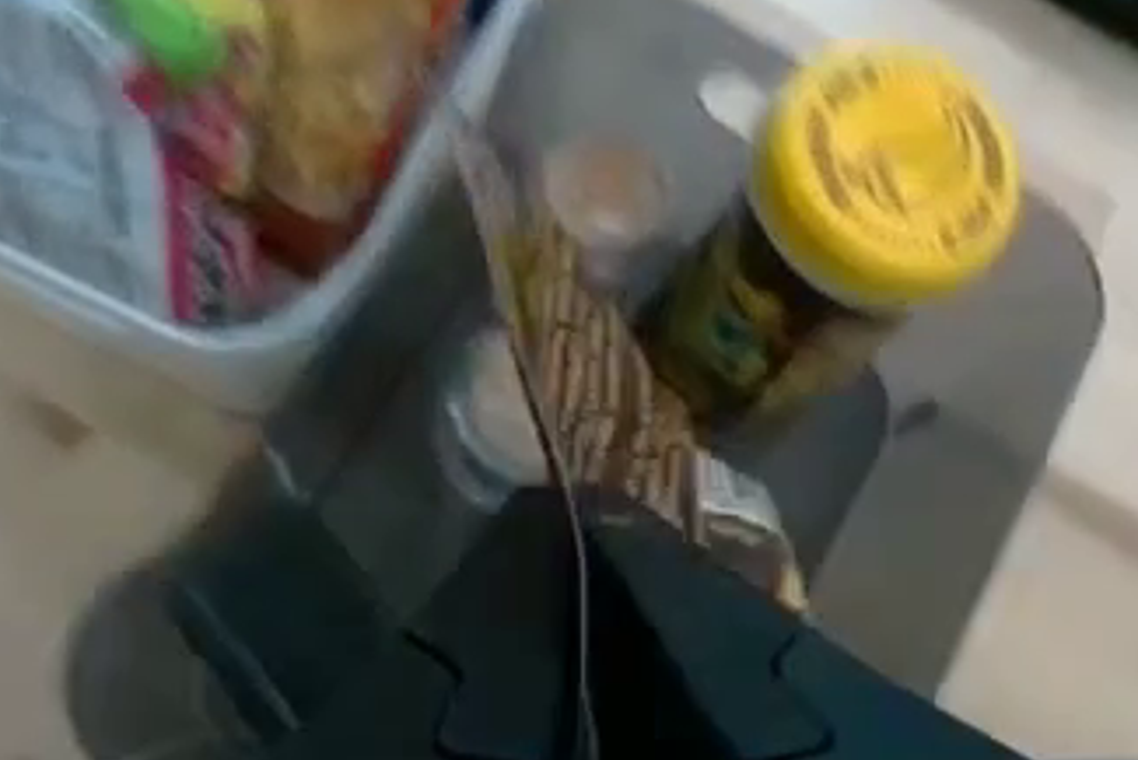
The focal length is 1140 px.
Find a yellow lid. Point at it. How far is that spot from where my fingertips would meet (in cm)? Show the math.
Where the fingertips would meet: pixel (589, 548), depth ≈ 10.9 cm
Yellow lid: pixel (887, 190), depth ≈ 20.0 cm
Forward = object depth − fingertip depth = 20.0 − 10.9 = 9.1 cm
Right of the fingertips ≈ 6.1 cm
Down from the fingertips ≈ -4.7 cm
Total distance = √(forward² + right² + down²) = √(9.1² + 6.1² + (-4.7)²) = 11.9 cm
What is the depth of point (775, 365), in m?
0.240
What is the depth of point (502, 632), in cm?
7.4
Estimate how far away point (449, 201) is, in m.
0.320
